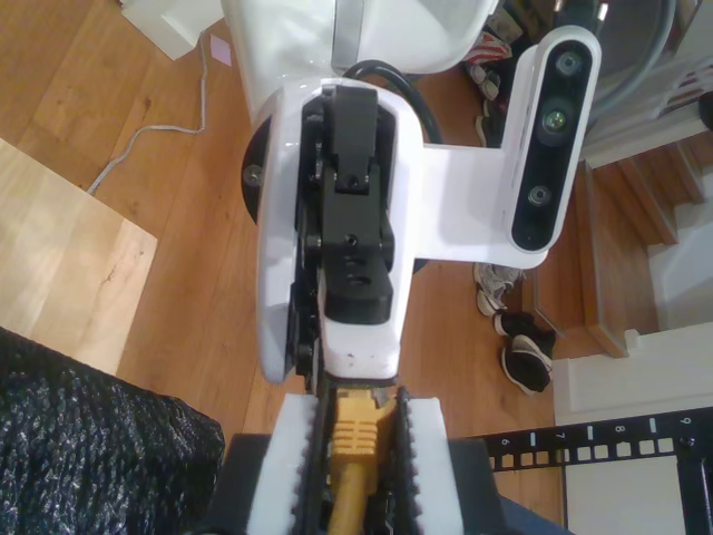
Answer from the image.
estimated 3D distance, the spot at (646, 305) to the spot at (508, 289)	0.95 metres
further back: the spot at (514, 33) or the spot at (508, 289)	The spot at (514, 33)
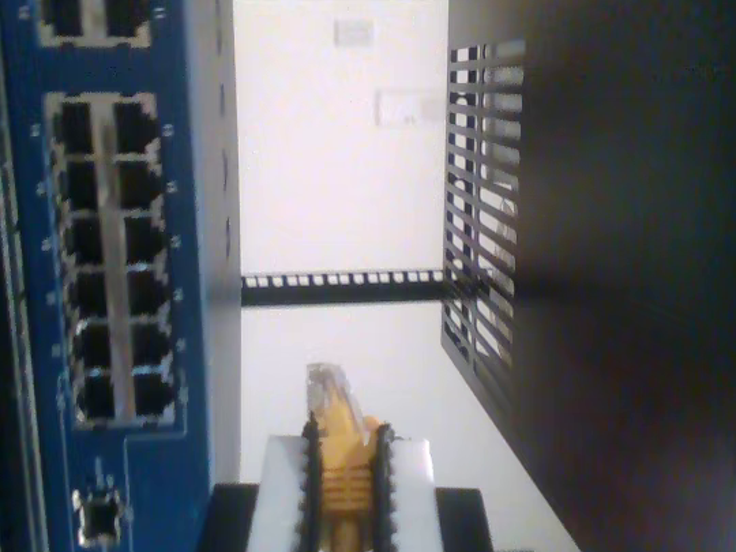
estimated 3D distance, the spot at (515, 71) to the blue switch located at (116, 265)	0.29 metres
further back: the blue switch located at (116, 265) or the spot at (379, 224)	The spot at (379, 224)
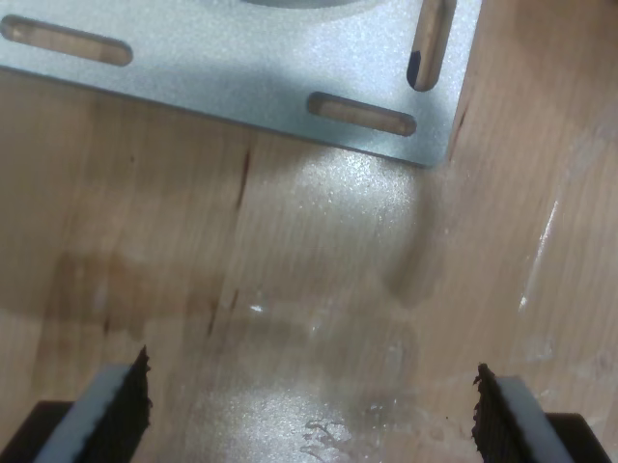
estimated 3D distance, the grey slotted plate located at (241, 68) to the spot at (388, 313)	0.09 metres
